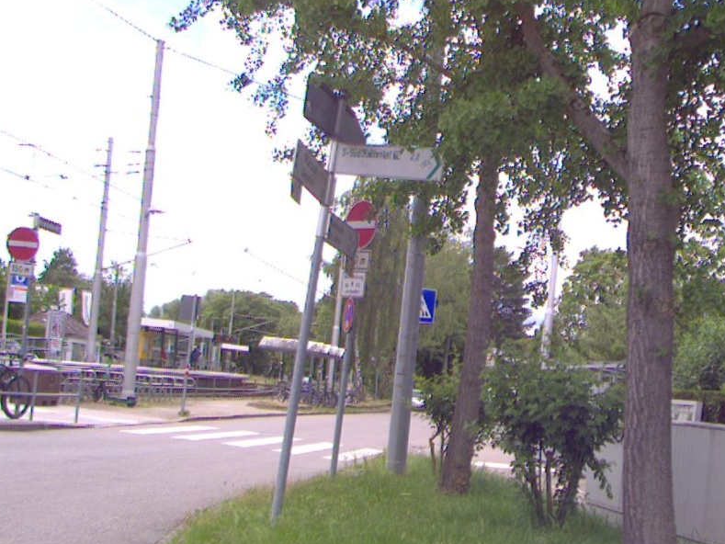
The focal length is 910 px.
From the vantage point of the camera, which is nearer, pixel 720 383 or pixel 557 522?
pixel 557 522

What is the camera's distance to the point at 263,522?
748cm

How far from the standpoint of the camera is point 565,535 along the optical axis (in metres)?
7.26

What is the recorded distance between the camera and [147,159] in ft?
87.2

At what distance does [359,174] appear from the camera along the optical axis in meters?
7.51

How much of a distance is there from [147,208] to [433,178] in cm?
2037

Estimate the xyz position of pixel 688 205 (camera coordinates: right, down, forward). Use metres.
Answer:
(2.37, -0.49, 6.44)

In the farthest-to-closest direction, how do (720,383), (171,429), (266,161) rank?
(171,429) > (720,383) > (266,161)

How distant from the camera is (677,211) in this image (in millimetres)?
5383

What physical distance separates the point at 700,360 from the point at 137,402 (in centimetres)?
1548

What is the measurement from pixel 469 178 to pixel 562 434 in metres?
2.30

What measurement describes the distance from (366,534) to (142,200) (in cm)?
2096

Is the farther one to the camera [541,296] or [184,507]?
[541,296]

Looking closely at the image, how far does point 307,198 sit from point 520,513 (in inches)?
148

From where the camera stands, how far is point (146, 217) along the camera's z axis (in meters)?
26.5

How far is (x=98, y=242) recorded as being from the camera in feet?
160

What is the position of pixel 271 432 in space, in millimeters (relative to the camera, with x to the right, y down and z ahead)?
(-2251, 3923, 23493)

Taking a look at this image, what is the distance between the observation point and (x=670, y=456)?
5.17 meters

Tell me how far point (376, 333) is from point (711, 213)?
46876mm

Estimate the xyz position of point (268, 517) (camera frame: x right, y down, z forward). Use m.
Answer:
(-0.73, 1.85, 7.19)

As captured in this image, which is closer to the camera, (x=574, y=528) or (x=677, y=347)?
(x=677, y=347)

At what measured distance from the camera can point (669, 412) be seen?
5.19m

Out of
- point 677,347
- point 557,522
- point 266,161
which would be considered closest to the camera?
point 677,347
